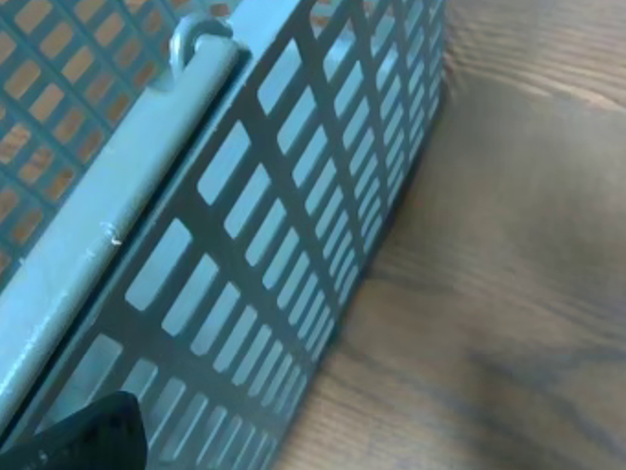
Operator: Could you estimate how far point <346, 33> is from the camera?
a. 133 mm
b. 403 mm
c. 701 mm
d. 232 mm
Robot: d
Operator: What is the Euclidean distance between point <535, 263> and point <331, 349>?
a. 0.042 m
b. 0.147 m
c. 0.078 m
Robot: b
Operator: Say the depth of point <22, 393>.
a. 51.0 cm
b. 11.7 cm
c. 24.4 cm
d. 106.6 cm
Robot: b
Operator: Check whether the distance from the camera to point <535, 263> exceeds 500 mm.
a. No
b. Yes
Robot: a
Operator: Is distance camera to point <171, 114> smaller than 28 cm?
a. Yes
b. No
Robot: a
